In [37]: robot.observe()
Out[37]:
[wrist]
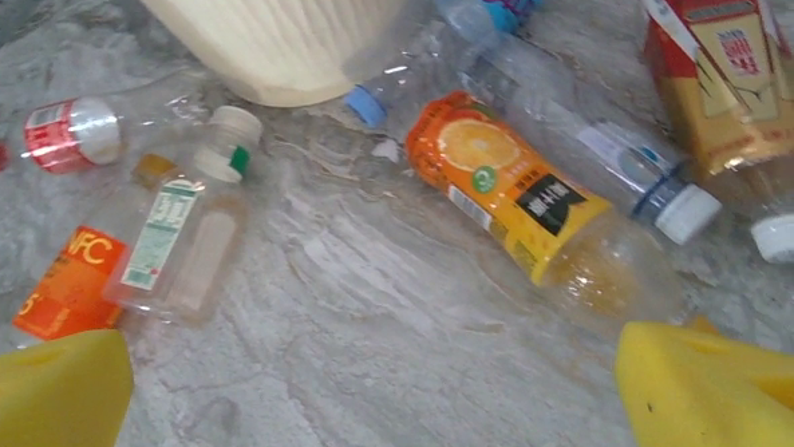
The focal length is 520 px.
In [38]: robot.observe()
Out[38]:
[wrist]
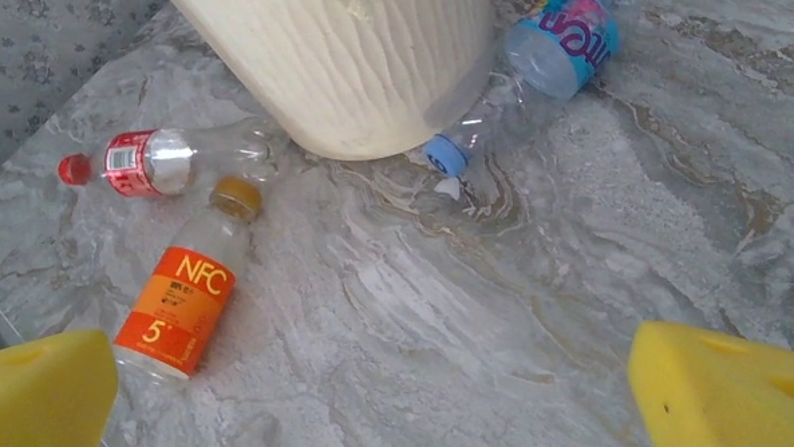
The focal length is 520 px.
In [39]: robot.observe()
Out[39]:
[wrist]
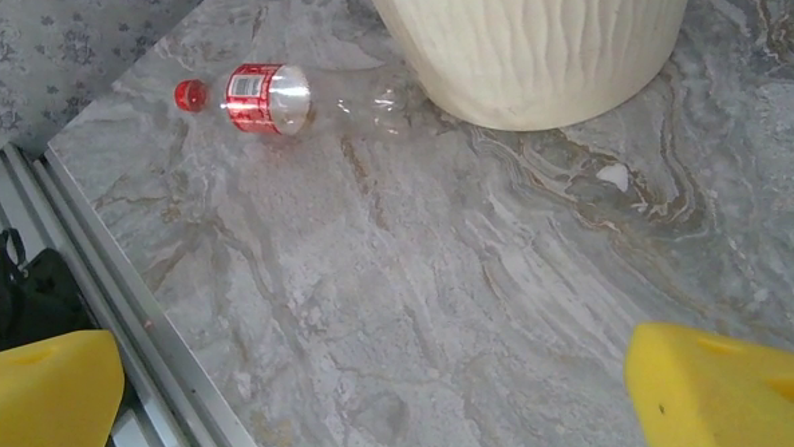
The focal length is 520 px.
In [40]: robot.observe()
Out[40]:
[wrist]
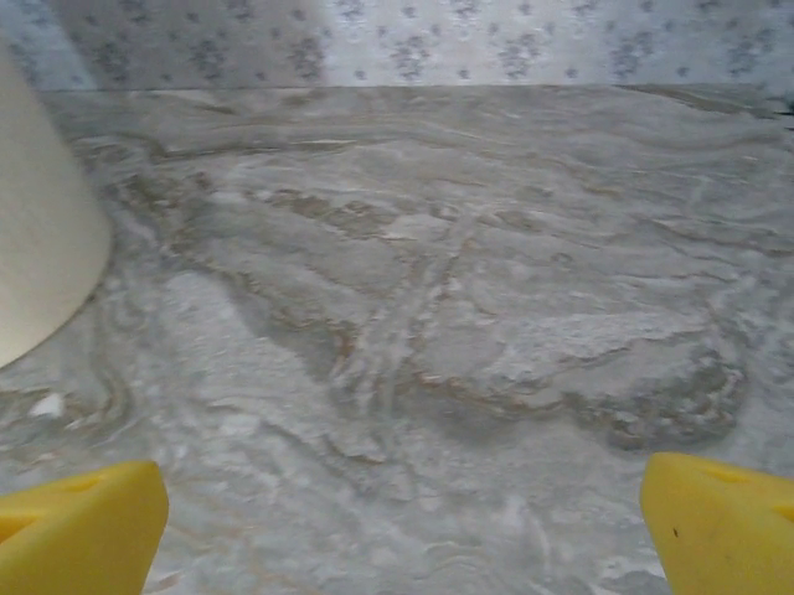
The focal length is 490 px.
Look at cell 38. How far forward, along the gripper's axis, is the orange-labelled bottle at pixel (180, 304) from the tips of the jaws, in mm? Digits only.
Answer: 211
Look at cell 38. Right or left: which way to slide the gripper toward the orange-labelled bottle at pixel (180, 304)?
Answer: left
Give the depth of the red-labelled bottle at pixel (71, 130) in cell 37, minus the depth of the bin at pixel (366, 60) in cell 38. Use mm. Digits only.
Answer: 82
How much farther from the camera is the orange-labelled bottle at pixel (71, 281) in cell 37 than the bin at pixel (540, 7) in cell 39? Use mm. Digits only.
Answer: 67
